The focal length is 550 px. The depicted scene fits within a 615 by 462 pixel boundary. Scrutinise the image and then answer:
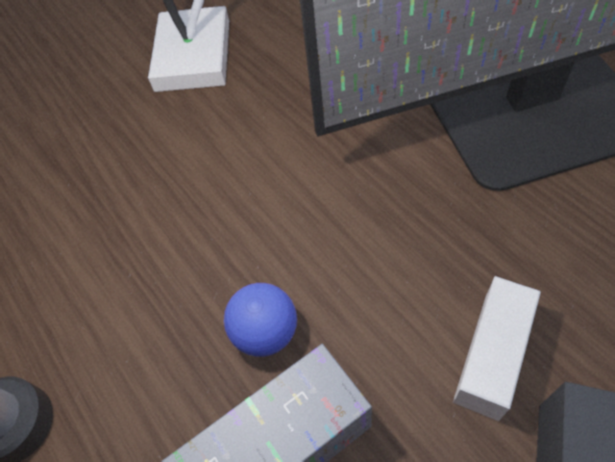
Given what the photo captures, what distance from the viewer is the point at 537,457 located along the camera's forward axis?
0.45m

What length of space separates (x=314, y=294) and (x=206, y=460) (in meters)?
0.20

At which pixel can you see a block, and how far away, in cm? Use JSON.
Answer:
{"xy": [497, 349], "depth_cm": 46.1}

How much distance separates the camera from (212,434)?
0.42 m

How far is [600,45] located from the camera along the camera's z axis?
0.57 metres

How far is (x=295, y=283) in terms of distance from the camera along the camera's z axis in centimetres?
56.1

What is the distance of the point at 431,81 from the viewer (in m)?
0.54

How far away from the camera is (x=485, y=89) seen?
2.172ft

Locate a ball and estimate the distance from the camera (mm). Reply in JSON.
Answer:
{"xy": [260, 320], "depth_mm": 475}

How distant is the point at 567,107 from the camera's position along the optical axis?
637mm

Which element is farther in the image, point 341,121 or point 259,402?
point 341,121

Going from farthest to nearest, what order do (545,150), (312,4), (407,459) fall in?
1. (545,150)
2. (407,459)
3. (312,4)

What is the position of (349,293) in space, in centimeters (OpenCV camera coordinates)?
(4.2, 6.2, 55.0)

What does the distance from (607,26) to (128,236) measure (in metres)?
0.54

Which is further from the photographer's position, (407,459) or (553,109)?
(553,109)

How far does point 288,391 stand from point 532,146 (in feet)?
1.27

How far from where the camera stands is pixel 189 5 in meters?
0.82

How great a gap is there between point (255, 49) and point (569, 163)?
0.42 metres

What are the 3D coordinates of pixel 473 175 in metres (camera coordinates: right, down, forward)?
(0.182, -0.061, 0.604)
